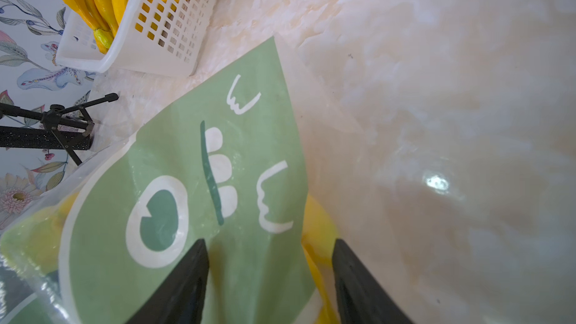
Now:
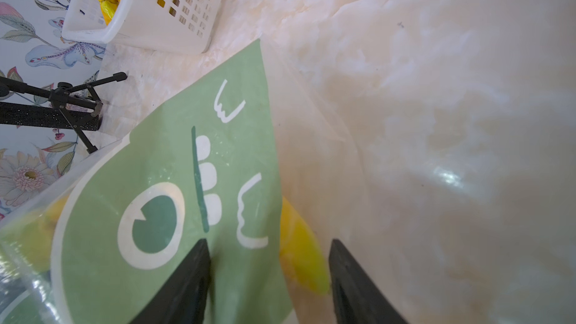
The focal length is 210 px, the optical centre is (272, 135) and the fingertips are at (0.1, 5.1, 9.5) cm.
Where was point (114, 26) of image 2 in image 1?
[112, 53]
